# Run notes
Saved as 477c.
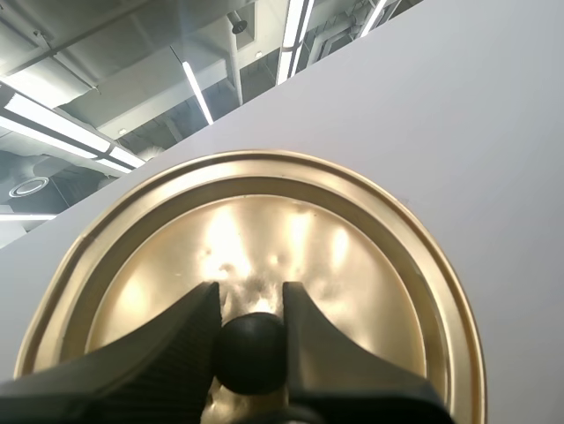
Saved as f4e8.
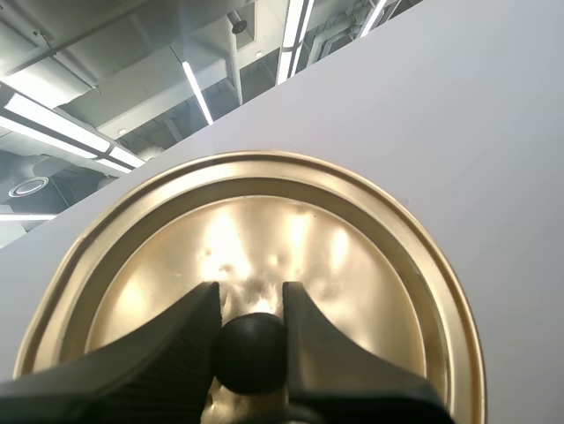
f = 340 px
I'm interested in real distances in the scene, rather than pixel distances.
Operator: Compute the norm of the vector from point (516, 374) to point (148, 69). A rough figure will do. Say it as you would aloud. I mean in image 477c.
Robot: One hundred eighty-six centimetres.
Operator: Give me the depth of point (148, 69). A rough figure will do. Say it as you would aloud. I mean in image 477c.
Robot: One hundred sixty-eight centimetres.
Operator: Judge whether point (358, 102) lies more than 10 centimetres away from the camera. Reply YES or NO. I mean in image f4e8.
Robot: YES.
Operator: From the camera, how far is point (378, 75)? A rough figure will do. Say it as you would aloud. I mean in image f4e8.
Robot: Thirty-two centimetres.
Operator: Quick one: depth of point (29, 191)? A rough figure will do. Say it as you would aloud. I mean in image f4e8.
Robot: One hundred fifty-seven centimetres.
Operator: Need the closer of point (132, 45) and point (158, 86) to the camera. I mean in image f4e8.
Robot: Point (132, 45).
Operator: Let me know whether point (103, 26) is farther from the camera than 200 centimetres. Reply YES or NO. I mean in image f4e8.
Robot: NO.
